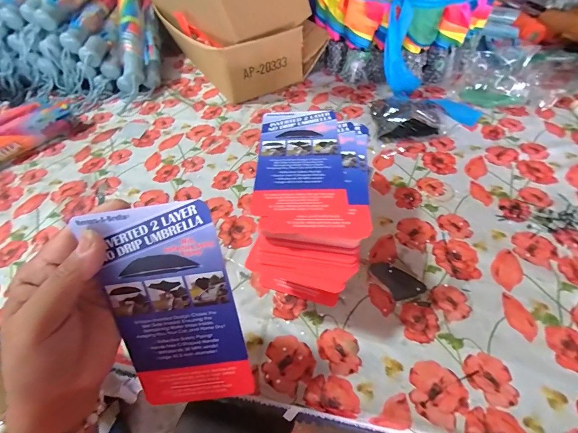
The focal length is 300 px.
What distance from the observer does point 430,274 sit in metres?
0.33

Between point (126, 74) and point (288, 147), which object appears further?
point (126, 74)

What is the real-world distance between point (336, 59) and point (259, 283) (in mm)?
514

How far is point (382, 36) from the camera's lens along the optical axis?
554 mm

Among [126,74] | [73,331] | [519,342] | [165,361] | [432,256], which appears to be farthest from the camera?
[126,74]

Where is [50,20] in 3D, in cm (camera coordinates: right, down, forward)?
(-47.4, -38.9, 59.2)

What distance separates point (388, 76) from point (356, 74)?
0.08 meters

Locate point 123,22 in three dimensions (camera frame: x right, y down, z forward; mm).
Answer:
(-350, -412, 632)

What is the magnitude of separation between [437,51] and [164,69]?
58.3 centimetres

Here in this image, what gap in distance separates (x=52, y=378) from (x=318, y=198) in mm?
224

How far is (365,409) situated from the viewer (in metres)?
0.26

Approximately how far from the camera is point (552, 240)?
0.35 metres

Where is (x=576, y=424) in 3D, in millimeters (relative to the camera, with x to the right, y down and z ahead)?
(232, 168, 240)

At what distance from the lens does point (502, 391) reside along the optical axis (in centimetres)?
25.7

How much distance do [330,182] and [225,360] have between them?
181mm

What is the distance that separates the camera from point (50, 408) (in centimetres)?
18.5

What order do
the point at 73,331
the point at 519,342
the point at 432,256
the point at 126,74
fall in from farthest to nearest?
the point at 126,74 > the point at 432,256 > the point at 519,342 > the point at 73,331

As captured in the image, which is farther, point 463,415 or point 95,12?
point 95,12

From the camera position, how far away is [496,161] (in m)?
0.45

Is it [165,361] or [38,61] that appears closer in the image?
[165,361]

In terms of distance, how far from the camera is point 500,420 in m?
0.24

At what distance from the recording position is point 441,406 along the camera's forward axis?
0.25 m

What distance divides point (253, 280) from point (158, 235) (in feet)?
0.53
